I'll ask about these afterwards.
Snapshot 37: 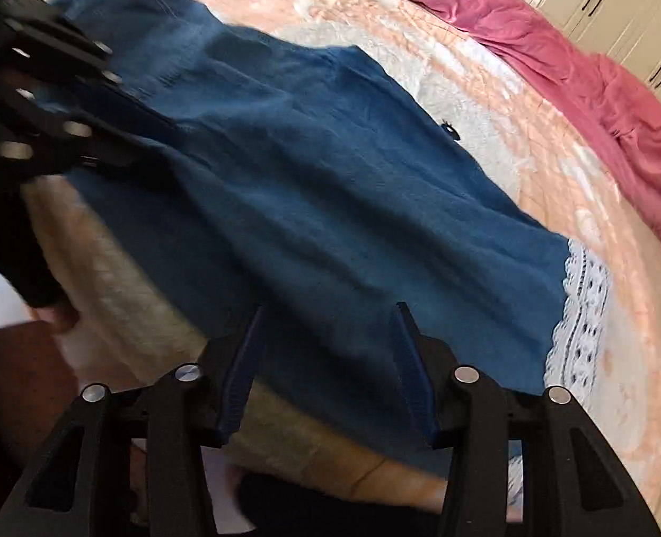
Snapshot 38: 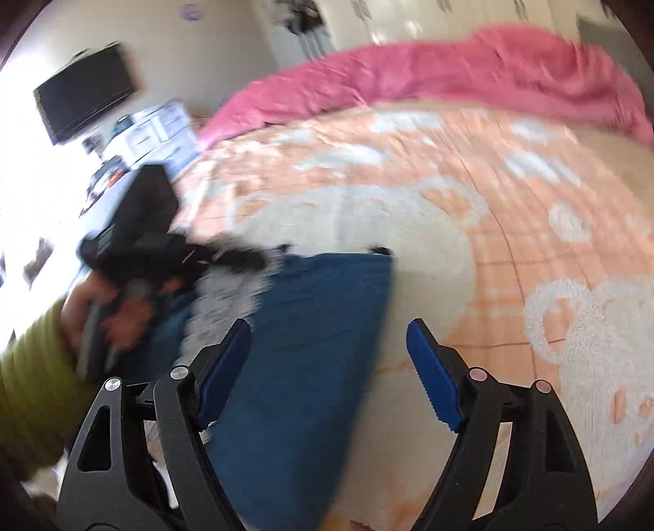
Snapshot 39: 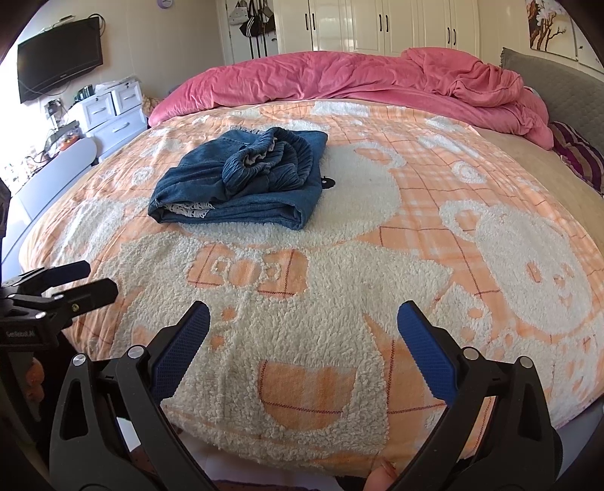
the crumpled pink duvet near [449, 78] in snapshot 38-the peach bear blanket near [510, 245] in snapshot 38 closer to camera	the peach bear blanket
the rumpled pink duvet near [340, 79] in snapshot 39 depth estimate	26.7 inches
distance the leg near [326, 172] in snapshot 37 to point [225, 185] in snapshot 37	1.9 inches
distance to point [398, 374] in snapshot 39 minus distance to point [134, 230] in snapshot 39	-4.8 inches
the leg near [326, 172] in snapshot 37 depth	6.0 inches
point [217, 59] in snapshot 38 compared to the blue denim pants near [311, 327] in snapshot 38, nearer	the blue denim pants near [311, 327] in snapshot 38
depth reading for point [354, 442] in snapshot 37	5.7 inches
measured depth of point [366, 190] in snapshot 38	12.9 inches
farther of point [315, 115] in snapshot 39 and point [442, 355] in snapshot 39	point [315, 115] in snapshot 39
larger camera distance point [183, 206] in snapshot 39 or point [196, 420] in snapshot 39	point [183, 206] in snapshot 39
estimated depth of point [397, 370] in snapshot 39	4.6 inches
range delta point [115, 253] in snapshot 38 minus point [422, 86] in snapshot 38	-16.4 inches
